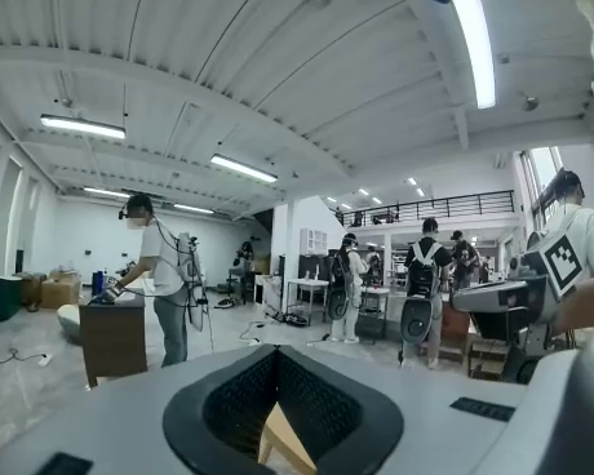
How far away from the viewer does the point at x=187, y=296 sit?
I'd estimate 1.42 m.
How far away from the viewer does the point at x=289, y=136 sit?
I'd estimate 2.57 m.
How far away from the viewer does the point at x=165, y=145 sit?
I'd estimate 2.73 m.
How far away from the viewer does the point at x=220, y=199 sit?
I'd estimate 5.58 m.
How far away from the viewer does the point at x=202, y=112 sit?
I'd estimate 2.10 m.
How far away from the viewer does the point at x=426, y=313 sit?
I'd estimate 1.77 m.
